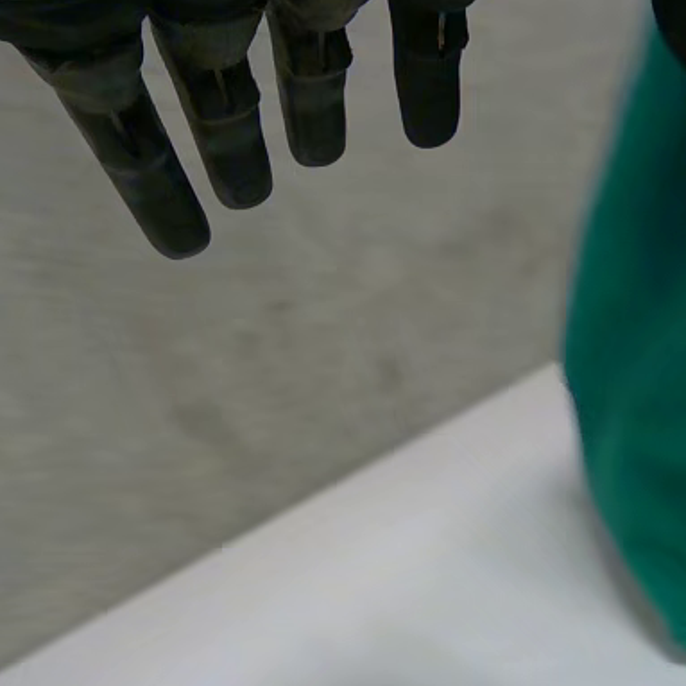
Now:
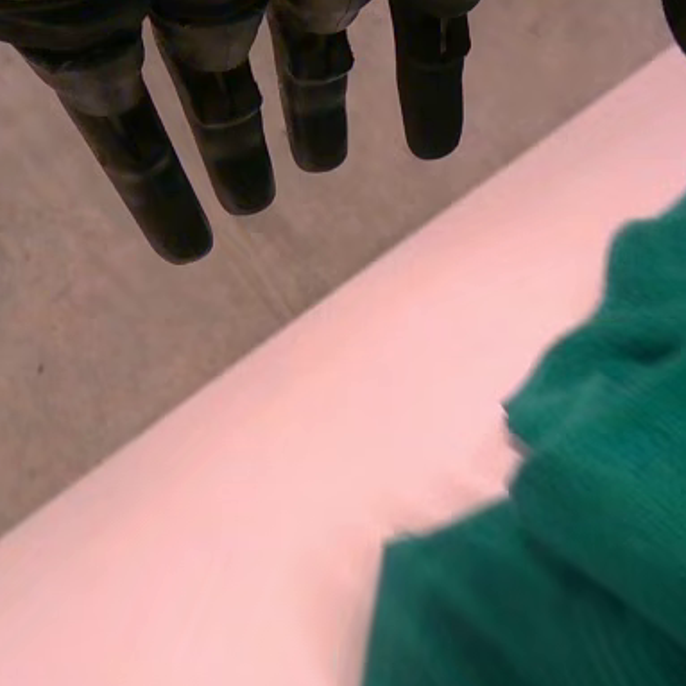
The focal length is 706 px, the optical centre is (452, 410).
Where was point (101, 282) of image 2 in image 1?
[1, 474]
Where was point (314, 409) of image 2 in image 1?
[229, 670]
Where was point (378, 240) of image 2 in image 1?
[343, 461]
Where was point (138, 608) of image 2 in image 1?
out of view
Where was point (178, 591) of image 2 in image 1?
out of view
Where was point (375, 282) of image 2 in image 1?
[332, 508]
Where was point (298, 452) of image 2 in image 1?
out of view
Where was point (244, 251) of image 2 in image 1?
[185, 457]
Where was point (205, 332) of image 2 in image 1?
[117, 547]
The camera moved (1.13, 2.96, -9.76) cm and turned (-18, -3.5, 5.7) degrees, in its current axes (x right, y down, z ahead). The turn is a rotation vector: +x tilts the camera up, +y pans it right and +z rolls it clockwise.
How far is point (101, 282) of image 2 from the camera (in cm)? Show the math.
Same point in image 1: (1, 474)
Lens distortion: small
With the camera's turn undone = (1, 474) rotated by (18, 3.5, -5.7) degrees = (52, 293)
Parallax in x = 52 - 101 = -49 px
Pixels from centre = 52 - 452 = -400 px
Depth = (focal length * move right - pixels from centre * move ahead) / parallax = (706 * 1.13 - (-400) * (-9.76)) / (-49) = (797.78 - 3904) / (-49) = -3106.22 / (-49) = 63.4 cm
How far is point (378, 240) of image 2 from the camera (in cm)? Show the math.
Same point in image 1: (343, 461)
Lens distortion: small
With the camera's turn undone = (343, 461) rotated by (18, 3.5, -5.7) degrees = (379, 245)
Parallax in y = 245 - 240 = 5 px, too small to triangulate
Depth ≈ 74.8 cm
